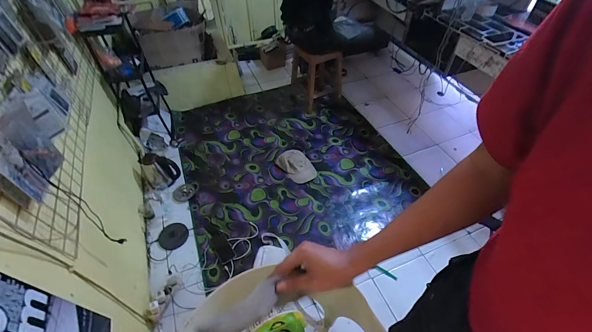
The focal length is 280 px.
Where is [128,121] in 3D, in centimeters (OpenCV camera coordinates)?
(-97.8, -25.8, 162.4)

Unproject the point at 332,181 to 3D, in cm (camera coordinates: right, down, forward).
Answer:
(22.3, 9.1, 168.3)

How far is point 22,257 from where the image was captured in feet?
2.094

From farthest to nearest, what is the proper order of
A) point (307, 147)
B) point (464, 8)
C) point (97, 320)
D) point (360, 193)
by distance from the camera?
point (307, 147)
point (360, 193)
point (464, 8)
point (97, 320)

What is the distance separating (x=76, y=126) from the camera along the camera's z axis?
1.064 m

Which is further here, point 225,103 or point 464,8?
point 225,103

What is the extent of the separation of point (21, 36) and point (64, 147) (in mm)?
354

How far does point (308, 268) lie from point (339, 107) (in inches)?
73.48

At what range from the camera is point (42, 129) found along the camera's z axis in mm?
754

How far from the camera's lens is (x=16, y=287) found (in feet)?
1.965

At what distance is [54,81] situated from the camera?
975 millimetres

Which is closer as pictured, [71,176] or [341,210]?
[71,176]

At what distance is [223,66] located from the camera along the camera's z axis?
6.458 ft

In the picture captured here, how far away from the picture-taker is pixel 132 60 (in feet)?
4.765

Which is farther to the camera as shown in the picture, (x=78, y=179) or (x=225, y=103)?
(x=225, y=103)

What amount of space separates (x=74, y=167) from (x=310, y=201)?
1074mm

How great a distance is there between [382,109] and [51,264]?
6.698 feet

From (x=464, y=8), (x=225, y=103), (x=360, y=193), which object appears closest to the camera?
(x=464, y=8)

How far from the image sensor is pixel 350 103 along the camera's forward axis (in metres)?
2.203

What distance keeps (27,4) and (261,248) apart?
127.6cm

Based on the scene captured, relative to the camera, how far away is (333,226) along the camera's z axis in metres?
1.499

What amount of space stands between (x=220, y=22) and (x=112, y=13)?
1031 millimetres

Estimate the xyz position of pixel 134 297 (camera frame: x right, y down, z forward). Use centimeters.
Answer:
(-66.3, 54.0, 114.3)
